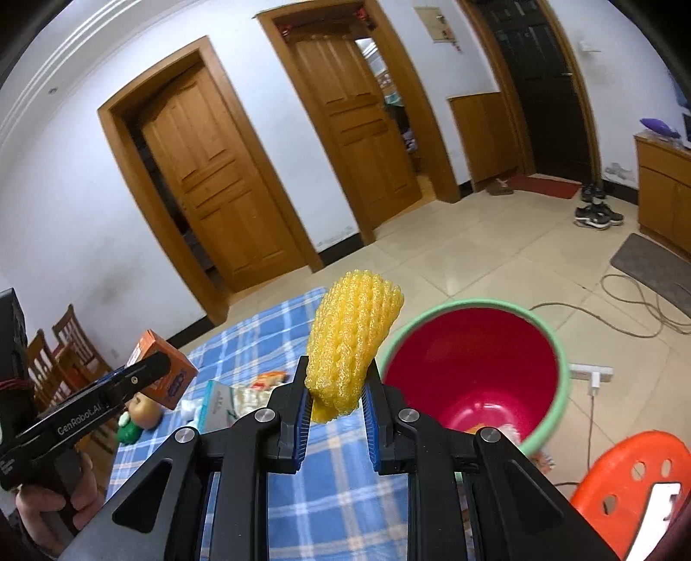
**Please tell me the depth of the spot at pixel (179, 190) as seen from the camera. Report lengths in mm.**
Roughly 1810 mm.

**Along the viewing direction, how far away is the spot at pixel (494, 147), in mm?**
Estimated at 1872 mm.

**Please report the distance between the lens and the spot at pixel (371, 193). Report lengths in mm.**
The depth is 2143 mm.

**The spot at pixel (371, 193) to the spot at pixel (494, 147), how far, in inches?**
Best guess: 50.7 in.

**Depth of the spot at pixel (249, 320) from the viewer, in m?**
Looks like 0.525 m.

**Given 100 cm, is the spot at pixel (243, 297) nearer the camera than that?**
No

